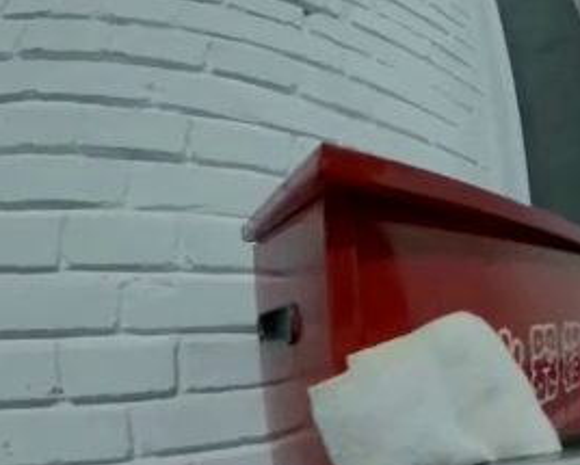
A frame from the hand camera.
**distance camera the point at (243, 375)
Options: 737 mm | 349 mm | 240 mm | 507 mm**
349 mm

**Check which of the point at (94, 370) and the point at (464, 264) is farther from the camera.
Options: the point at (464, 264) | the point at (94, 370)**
the point at (94, 370)

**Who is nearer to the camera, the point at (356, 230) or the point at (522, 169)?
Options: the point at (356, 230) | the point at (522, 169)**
the point at (356, 230)

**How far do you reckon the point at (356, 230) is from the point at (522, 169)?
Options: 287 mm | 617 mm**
617 mm

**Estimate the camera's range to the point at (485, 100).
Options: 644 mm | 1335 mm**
644 mm

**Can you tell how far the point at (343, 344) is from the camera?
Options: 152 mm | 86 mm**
152 mm

